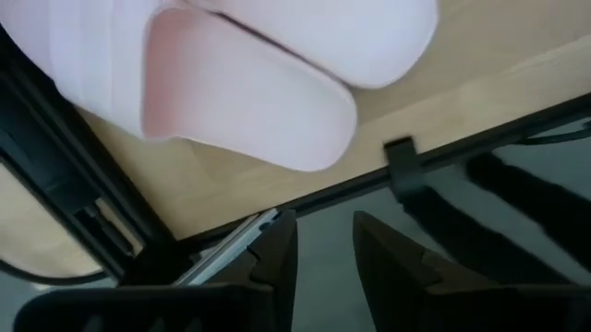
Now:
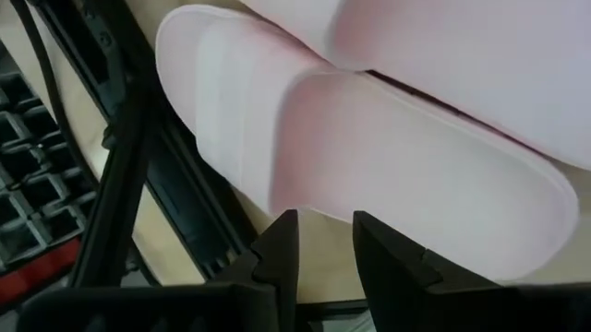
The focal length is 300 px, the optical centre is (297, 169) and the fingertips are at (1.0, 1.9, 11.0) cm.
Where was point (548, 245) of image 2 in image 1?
[343, 143]
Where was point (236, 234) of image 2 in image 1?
[106, 177]
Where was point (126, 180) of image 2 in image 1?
out of view
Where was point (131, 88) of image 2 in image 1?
out of view
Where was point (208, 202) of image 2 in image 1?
[67, 144]
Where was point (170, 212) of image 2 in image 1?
[16, 160]
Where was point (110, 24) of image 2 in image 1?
out of view
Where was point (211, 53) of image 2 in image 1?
out of view
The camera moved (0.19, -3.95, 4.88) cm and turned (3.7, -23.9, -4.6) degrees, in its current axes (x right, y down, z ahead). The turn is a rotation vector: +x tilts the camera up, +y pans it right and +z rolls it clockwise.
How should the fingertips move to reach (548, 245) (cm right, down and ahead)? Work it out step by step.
In image 1: (343, 143)
Lens distortion: small
Without the rotation = (343, 143) rotated by (-3.7, 23.9, 4.6) degrees = (490, 170)
Disparity in y = 170 - 245 = -75 px
Pixels from centre = 170 - 169 = 1 px
Depth = (focal length * move down - pixels from centre * move ahead) / disparity = (300 * (-3.95) - 1 * 4.88) / (-75) = (-1185 - 4.88) / (-75) = -1189.88 / (-75) = 15.9 cm
Right of the camera: about 13.5 cm
Down from the camera: about 4.2 cm
From the fingertips = (right, down, depth) - fingertips = (13.5, 4.2, 15.9) - (1.0, 1.9, 11.0) = (12.5, 2.3, 4.9) cm
Between the fingers? no
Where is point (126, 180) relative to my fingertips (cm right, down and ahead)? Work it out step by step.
In image 1: out of view, so can't triangulate
Estimated depth: about 19.4 cm
Right of the camera = (x - centre x) * depth / focal length = (126 - 297) * 19.4 / 300 = -11.1 cm
Down from the camera = (y - centre y) * depth / focal length = (180 - 169) * 19.4 / 300 = 0.7 cm
From the fingertips = (right, down, depth) - fingertips = (-11.1, 0.7, 19.4) - (1.0, 1.9, 11.0) = (-12.1, -1.2, 8.4) cm
Between the fingers? no
